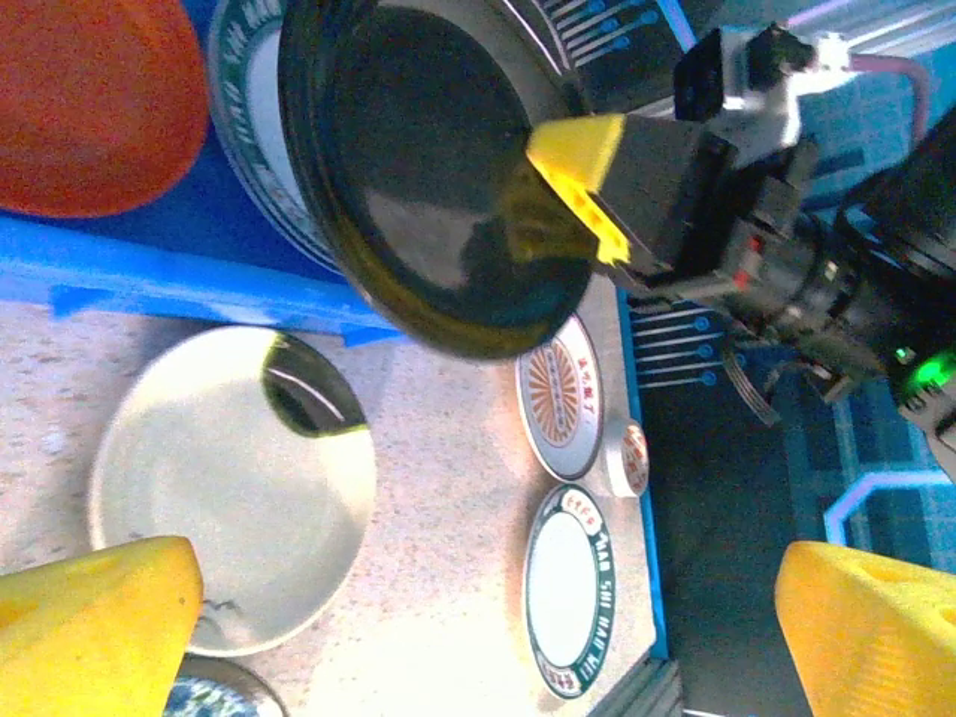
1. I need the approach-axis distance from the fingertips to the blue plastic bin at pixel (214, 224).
22 cm or so.
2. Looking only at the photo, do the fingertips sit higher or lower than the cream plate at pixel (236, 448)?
In the photo, the fingertips appear lower than the cream plate at pixel (236, 448).
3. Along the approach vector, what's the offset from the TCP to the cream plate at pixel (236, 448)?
17 cm in the pointing direction.
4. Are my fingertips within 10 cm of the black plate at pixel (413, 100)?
no
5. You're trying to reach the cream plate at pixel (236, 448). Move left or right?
Easy: left.
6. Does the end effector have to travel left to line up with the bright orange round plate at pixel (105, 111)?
yes
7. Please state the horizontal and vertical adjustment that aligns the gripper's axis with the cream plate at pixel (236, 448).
In the gripper's own frame, pointing the fingers straight at the cream plate at pixel (236, 448) calls for a shift of 12 cm to the left and 10 cm down.
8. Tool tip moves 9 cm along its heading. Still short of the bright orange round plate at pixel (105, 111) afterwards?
yes
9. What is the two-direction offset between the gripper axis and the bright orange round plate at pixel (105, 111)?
You'd move 16 cm to the left and 6 cm up.
